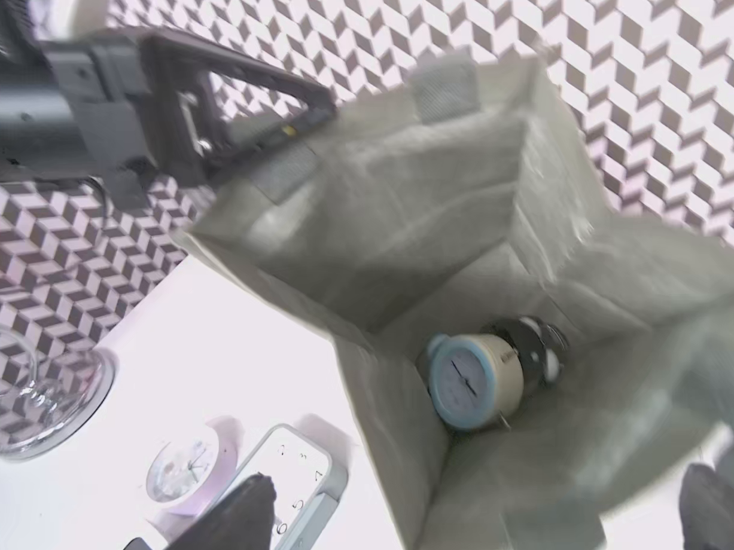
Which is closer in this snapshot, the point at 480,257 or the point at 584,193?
the point at 584,193

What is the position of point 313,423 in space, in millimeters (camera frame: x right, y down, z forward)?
(-59, 164, 502)

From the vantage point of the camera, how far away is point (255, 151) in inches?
9.57

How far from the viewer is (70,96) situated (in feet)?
0.629

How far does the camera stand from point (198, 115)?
8.68 inches

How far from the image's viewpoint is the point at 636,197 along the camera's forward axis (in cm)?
41.8

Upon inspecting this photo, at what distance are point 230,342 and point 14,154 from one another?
0.439 metres

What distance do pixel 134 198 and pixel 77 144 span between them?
30 mm

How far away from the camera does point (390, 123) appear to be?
10.84 inches

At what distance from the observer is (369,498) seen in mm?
430

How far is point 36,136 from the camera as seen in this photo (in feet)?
0.675

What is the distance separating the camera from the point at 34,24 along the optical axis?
18.9cm

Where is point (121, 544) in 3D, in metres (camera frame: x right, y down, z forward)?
(-0.253, 0.264, 0.484)

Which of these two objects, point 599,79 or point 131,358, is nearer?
point 599,79

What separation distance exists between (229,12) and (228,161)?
15.58 inches

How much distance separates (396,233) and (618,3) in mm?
276

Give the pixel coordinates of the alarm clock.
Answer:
[469,382]
